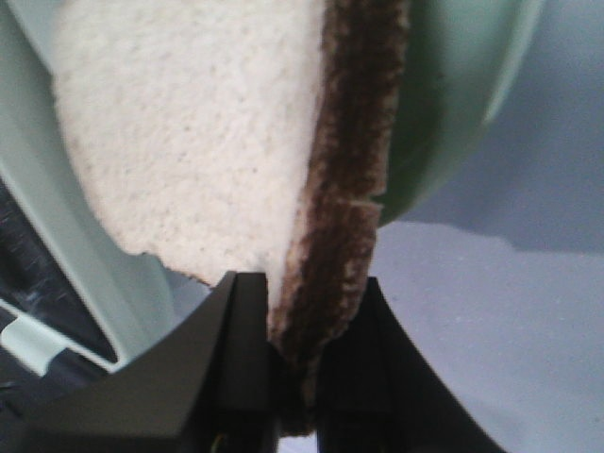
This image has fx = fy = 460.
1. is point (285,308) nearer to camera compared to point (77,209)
Yes.
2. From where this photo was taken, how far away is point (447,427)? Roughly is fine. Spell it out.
Seven centimetres.
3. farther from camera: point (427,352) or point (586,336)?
Point (427,352).
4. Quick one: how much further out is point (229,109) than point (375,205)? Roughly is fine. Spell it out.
Four centimetres.
